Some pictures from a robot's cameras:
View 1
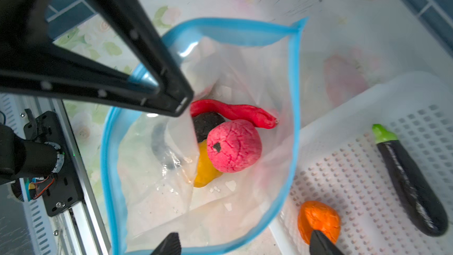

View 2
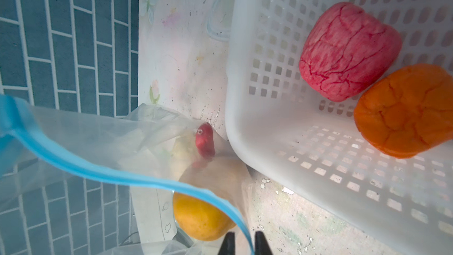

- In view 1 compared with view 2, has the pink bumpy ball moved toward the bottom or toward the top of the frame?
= toward the bottom
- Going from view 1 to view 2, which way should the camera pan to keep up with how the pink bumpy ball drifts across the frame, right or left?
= right
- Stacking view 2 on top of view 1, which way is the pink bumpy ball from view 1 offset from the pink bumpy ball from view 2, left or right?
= left
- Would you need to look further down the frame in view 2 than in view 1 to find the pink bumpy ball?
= no
